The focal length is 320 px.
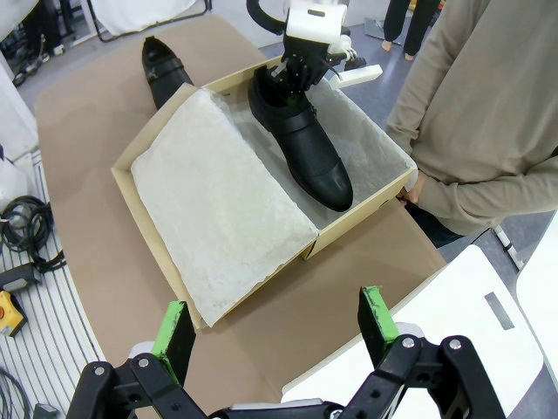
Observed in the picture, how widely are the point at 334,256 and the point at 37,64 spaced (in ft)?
9.58

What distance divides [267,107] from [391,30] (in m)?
2.37

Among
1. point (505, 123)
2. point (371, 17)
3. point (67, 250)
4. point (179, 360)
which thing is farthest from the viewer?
point (371, 17)

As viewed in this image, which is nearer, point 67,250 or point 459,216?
point 67,250

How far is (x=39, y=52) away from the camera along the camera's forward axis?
1.88 m

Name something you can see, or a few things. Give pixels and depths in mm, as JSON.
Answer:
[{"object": "ribbed grey mat", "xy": [39, 340], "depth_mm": 525}]

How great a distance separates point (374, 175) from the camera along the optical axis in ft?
1.86

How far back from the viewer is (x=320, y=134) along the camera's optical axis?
48.6 cm

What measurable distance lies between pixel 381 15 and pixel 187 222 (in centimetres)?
316.0

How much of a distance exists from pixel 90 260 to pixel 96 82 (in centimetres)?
48.4

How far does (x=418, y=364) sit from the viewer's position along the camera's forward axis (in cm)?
8.9

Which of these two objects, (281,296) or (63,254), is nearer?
(281,296)

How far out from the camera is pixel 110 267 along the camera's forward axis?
1.597 feet

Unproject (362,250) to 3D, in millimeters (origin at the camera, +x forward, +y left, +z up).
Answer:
(533, -143, -61)

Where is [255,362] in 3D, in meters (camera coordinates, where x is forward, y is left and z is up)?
(0.445, 0.036, -0.223)

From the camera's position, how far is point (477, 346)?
0.39 meters

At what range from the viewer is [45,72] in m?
1.91

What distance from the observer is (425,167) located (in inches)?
25.66
